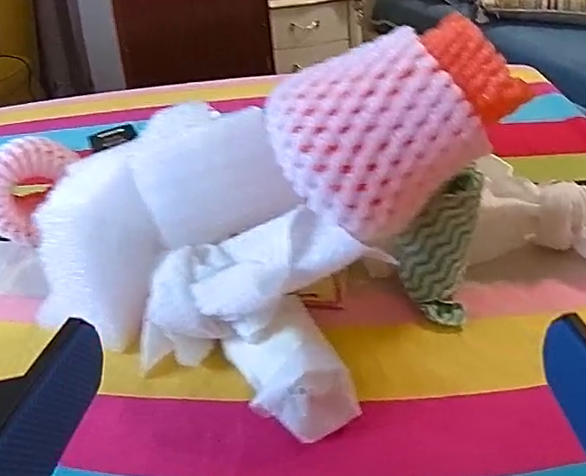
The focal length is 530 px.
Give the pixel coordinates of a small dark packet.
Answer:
[112, 138]

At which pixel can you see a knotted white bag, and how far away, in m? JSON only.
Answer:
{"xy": [533, 209], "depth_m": 0.265}

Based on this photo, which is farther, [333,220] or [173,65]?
[173,65]

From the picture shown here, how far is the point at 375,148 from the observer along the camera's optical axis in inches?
7.45

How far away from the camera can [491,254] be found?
0.28 metres

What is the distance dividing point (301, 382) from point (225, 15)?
2.658 feet

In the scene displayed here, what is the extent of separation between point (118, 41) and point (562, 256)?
2.705ft

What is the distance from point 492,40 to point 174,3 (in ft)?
2.77

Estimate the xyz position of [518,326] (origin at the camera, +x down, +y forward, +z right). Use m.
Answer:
(0.045, 0.239, 0.107)

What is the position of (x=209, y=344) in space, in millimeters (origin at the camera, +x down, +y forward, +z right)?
(49, 242, -39)

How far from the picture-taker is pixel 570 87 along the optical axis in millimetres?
989

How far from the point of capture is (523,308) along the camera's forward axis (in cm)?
24.8

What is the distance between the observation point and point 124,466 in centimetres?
19.9

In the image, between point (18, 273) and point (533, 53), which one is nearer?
point (18, 273)

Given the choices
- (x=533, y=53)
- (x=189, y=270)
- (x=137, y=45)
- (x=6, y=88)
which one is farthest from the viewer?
(x=6, y=88)

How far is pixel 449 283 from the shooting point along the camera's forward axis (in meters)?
0.25

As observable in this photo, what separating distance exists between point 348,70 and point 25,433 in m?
0.17

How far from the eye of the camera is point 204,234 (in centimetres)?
23.1

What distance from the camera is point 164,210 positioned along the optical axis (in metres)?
0.23
